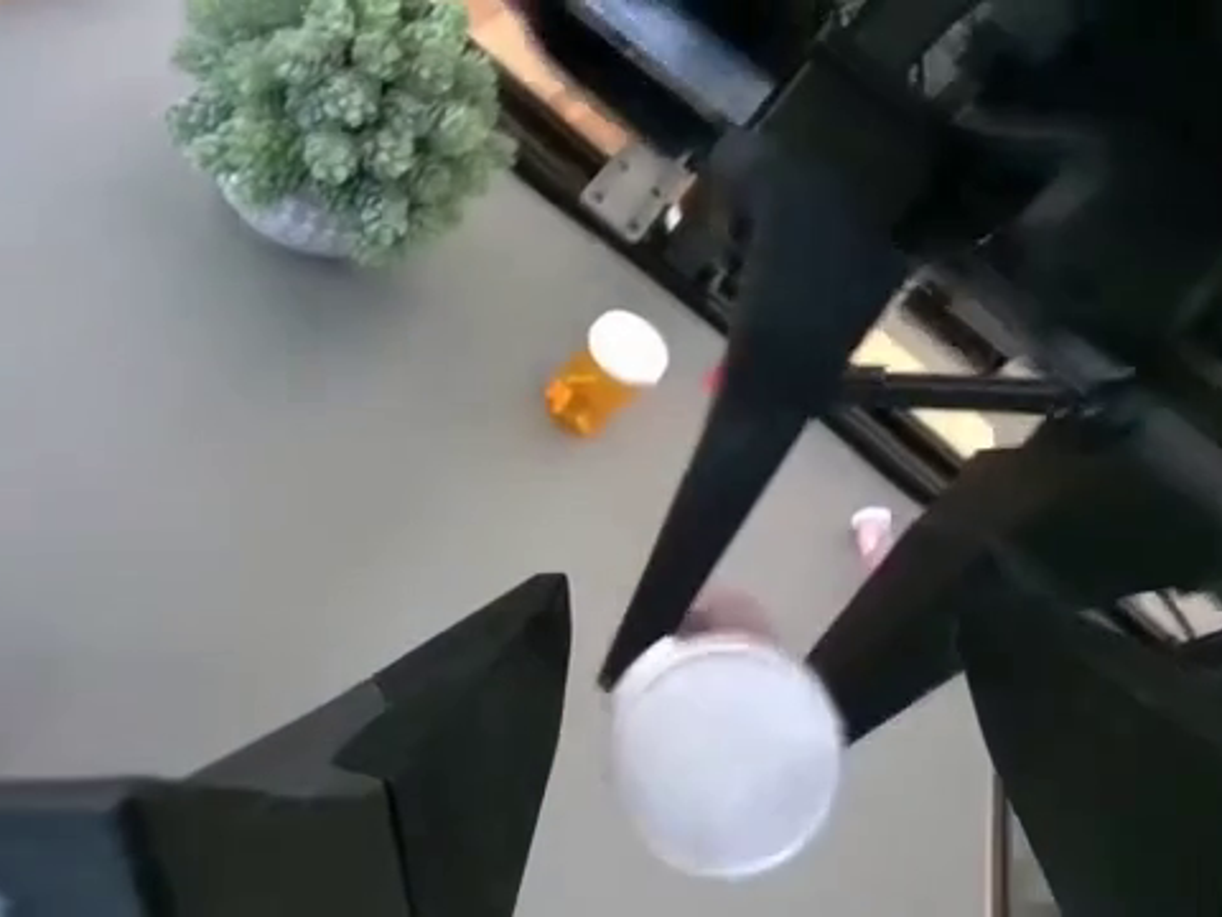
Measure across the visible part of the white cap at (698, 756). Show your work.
Real span: about 2.6 cm
Opposite edges: (612, 756), (841, 756)
Span in the image = 841 - 612 = 229 px
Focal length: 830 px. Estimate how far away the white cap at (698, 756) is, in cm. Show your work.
Depth = focal length * real span / span in the image = 830 * 2.6 / 229 = 9.4 cm
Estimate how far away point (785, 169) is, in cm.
9.9
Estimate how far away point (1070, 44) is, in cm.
9.7
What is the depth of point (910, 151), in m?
0.102
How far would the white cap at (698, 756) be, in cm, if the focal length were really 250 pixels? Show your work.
Depth = focal length * real span / span in the image = 250 * 2.6 / 229 = 2.8 cm
